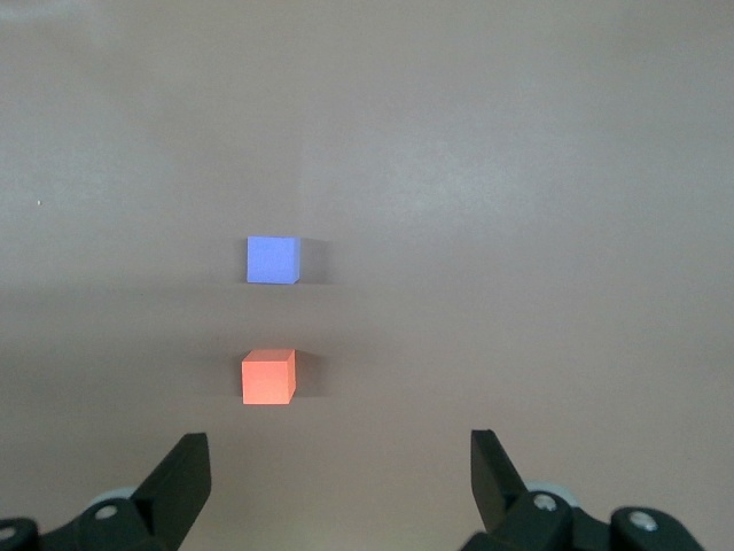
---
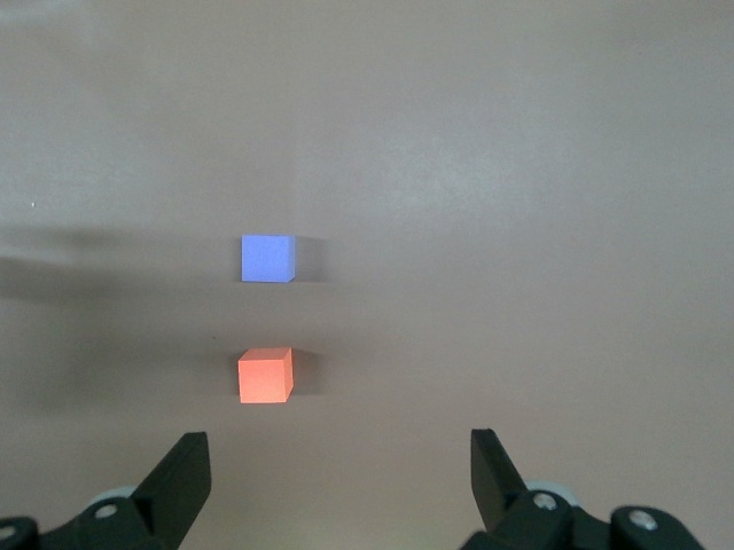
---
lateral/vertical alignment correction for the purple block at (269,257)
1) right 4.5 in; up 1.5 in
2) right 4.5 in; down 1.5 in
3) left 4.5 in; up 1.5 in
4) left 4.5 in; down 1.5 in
3
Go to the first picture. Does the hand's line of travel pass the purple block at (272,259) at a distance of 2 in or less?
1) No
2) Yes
1
